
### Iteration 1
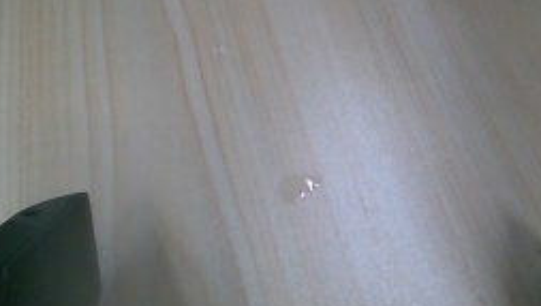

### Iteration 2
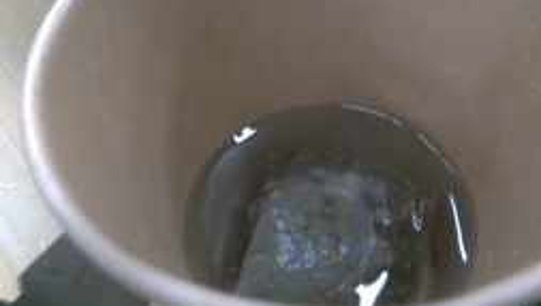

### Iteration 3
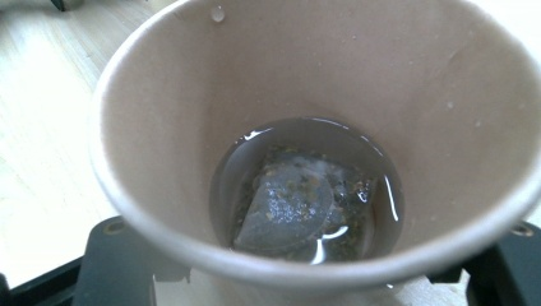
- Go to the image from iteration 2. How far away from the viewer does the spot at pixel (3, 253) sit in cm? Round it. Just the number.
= 14

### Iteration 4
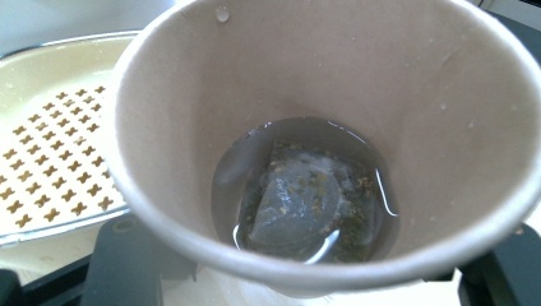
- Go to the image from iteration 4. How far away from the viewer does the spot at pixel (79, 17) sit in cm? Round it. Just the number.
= 19
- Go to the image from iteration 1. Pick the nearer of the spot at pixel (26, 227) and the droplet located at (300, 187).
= spot at pixel (26, 227)
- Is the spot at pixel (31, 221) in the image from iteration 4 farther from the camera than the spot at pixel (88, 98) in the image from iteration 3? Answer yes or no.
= No.
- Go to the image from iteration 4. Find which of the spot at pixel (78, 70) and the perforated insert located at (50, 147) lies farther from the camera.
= spot at pixel (78, 70)
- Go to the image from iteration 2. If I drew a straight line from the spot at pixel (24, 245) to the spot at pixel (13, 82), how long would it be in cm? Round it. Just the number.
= 7
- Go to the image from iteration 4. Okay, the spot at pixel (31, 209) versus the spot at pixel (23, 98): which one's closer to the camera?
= spot at pixel (31, 209)
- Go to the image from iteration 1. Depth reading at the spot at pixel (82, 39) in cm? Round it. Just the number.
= 13
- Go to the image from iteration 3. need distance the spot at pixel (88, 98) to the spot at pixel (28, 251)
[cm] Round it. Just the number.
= 10
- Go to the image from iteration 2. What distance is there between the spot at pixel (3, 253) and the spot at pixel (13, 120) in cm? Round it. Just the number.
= 5
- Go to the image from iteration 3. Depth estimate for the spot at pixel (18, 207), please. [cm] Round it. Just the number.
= 14
